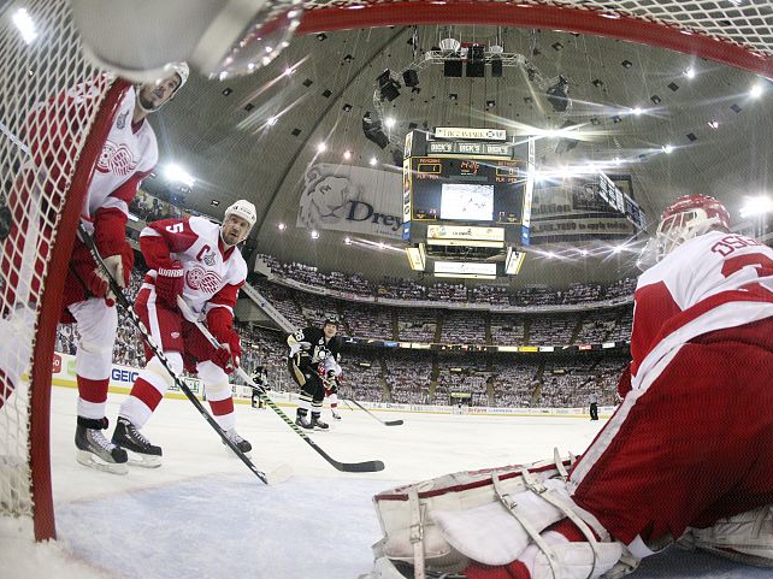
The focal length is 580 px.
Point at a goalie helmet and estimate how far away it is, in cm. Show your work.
Location: (689, 220)
Opposite edges: (656, 238), (723, 204)
Apparent size = sqrt((723 - 656)^2 + (238 - 204)^2) = 75 px
True size: about 24.6 cm
Depth = focal length * true size / apparent size = 580 * 24.6 / 75 = 190.2 cm
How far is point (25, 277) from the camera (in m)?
1.47
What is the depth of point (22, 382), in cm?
145.6
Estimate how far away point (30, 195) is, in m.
1.49
